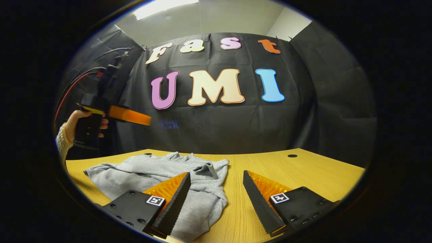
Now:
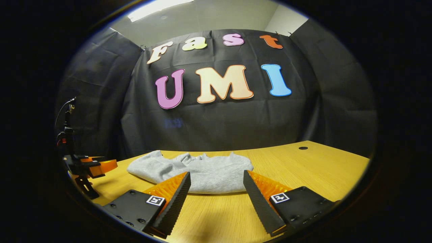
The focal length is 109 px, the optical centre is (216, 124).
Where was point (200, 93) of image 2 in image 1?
[191, 95]
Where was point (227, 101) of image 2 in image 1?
[218, 105]
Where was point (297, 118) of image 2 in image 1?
[289, 125]
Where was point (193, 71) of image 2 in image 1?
[187, 73]
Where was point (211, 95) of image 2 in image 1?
[202, 98]
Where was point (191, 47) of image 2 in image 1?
[189, 49]
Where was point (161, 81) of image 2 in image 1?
[157, 81]
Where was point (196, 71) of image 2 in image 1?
[190, 74]
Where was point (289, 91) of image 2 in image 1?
[282, 97]
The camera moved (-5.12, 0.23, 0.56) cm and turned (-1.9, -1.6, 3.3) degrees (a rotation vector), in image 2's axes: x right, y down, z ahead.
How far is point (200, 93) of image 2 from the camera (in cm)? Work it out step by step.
Same point in image 1: (191, 95)
Lens distortion: too large to triangulate
Depth by eye ≈ 68.7 cm
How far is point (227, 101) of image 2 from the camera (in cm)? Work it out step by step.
Same point in image 1: (218, 105)
Lens distortion: small
With the camera's turn undone = (218, 105) rotated by (1.9, 1.6, -3.3) degrees = (220, 101)
Parallax in x = 220 - 227 = -7 px, too small to triangulate
Depth by eye ≈ 66.6 cm
